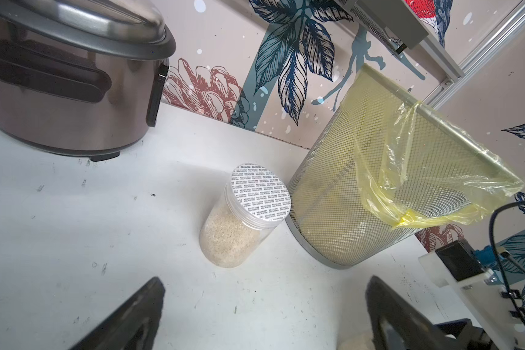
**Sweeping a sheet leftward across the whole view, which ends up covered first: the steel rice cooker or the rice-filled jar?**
the rice-filled jar

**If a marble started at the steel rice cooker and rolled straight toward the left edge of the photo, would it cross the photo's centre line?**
no

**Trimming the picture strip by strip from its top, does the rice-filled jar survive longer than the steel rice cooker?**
yes

